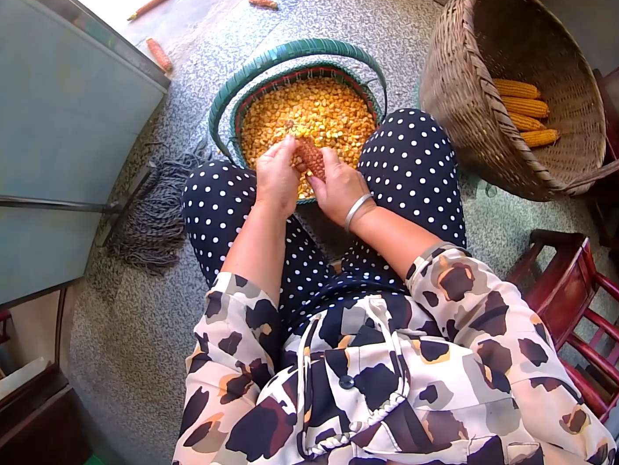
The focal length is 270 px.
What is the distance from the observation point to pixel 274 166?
0.338 m

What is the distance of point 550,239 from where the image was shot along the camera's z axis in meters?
0.630

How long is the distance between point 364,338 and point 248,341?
12.7 cm

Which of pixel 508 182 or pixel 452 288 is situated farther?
pixel 508 182

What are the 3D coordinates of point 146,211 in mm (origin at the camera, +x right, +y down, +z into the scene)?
(-479, -58, 689)

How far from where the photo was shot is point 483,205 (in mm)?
728

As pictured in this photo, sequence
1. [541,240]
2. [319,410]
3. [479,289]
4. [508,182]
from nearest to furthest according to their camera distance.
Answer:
[319,410]
[479,289]
[508,182]
[541,240]

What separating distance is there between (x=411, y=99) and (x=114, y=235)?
3.337ft

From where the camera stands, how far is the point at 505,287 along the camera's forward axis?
22.6 centimetres

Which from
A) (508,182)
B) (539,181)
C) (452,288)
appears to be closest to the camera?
(452,288)

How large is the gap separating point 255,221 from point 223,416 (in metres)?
0.225

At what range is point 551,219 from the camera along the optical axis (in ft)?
2.445

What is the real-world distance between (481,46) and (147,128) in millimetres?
1089

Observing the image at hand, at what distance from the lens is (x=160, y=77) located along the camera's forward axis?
0.650 metres

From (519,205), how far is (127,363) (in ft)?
5.187

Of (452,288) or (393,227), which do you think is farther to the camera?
(393,227)

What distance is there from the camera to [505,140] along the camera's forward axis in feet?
1.082

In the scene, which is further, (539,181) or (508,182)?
(508,182)

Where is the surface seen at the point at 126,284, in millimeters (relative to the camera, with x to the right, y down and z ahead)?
(-630, 182, 764)

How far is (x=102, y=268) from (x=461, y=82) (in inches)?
45.72

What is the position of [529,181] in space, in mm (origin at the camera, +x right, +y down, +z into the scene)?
(389, -87, 356)

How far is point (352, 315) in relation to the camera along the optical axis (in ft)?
0.999

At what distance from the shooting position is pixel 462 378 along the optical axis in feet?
0.473
